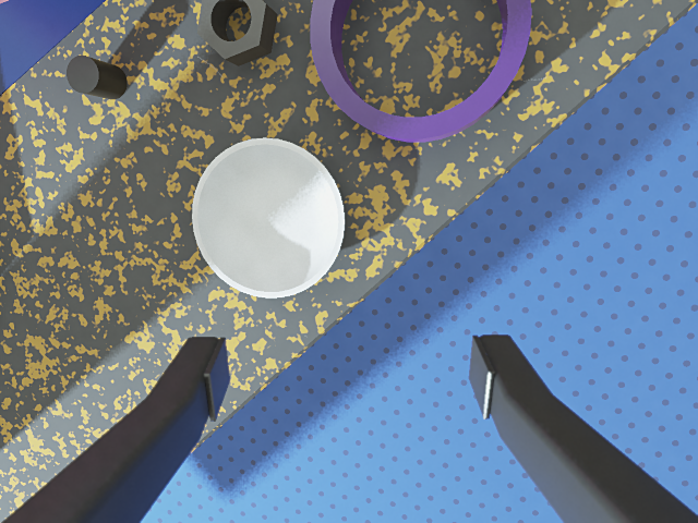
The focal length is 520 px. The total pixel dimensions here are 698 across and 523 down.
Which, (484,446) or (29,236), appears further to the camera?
(484,446)

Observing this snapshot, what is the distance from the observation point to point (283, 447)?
4.072ft

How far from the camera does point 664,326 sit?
1030mm

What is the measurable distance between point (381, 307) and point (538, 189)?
406mm

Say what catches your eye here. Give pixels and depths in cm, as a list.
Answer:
- nut (251, 41): 24.6 cm
- bowl (267, 218): 27.2 cm
- cap (96, 77): 25.7 cm

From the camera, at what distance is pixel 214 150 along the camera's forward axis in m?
0.276

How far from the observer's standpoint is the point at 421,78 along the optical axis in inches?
9.83

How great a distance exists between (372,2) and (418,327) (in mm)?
930

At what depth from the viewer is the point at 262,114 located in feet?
0.878

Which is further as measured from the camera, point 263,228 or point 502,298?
point 502,298

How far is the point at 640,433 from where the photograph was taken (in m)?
1.073

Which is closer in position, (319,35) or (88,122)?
(319,35)

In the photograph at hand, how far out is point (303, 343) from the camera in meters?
0.284

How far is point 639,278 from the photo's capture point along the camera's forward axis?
1.025m

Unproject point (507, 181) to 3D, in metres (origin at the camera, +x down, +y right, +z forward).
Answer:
(-0.161, 0.319, 1.043)

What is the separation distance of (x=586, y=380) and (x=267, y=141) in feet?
3.378

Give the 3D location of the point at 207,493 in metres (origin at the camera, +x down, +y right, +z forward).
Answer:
(0.581, -0.354, 1.304)

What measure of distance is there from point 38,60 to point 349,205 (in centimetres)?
19.1
